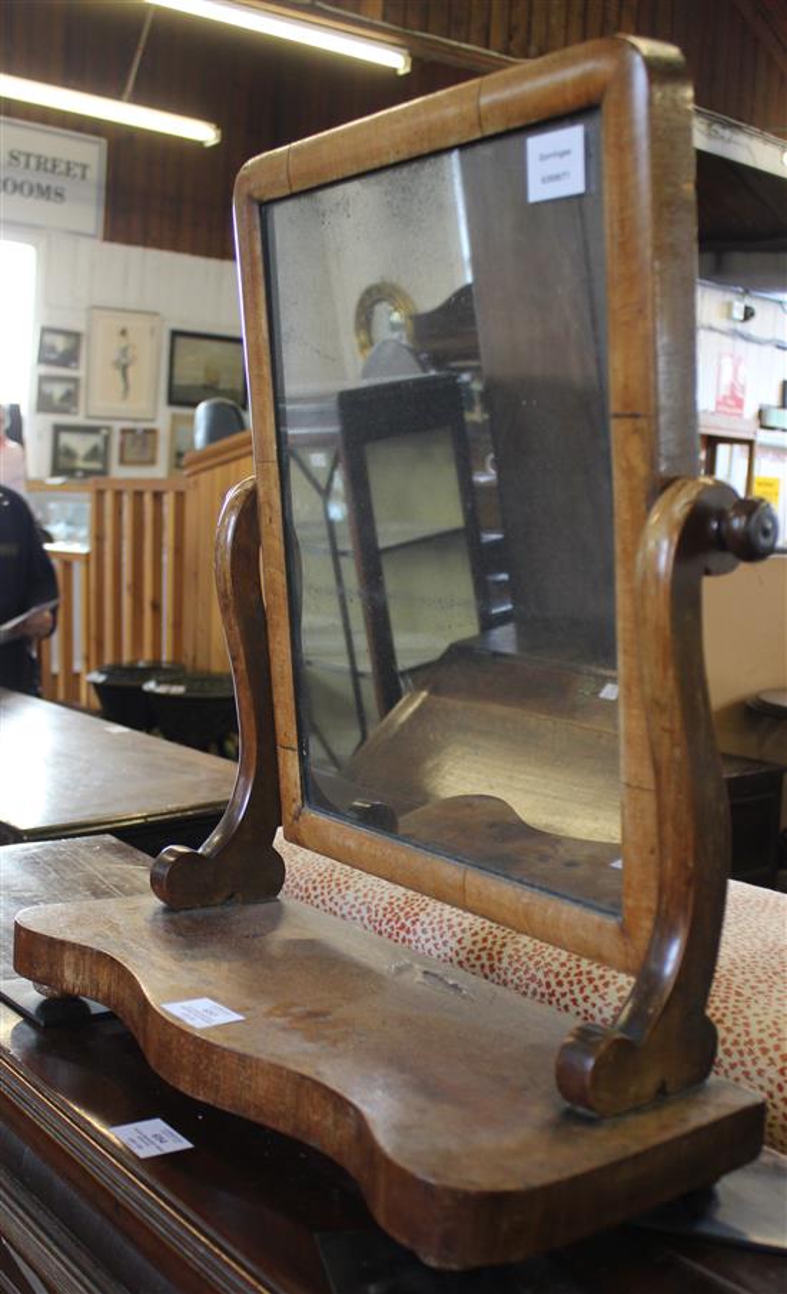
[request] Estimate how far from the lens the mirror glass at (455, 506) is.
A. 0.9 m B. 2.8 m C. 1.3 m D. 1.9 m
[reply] C.
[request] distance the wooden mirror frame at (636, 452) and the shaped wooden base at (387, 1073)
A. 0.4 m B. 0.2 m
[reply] A.
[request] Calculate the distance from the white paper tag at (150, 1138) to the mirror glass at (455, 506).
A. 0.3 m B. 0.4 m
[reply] B.
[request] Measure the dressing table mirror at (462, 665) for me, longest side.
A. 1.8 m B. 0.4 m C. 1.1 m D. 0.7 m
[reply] D.
